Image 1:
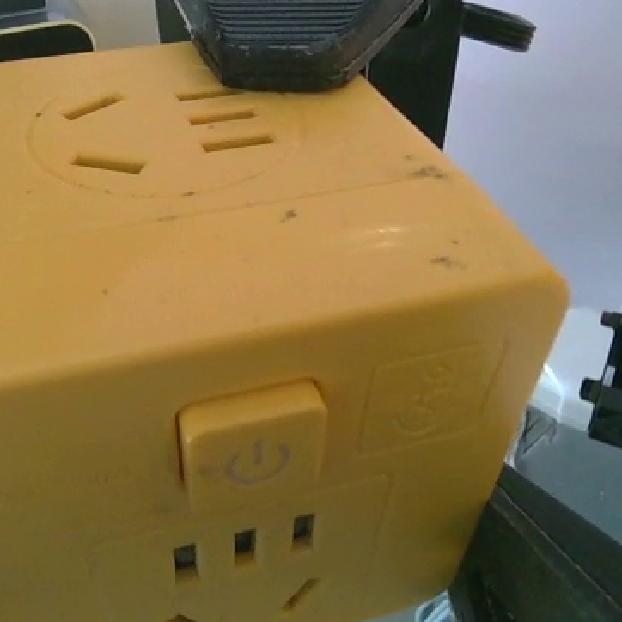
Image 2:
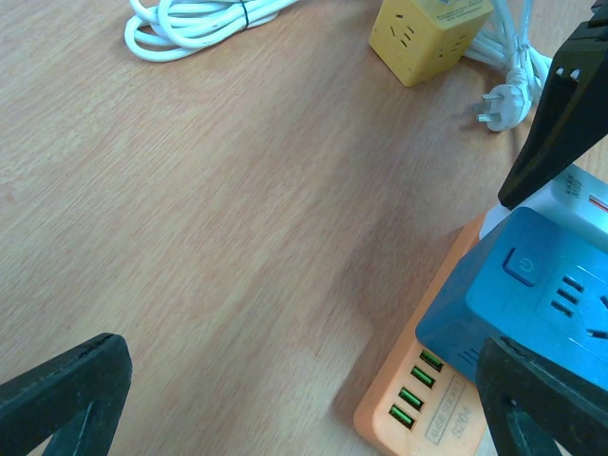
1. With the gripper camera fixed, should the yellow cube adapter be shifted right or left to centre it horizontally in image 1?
right
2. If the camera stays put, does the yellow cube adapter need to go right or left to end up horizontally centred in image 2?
left
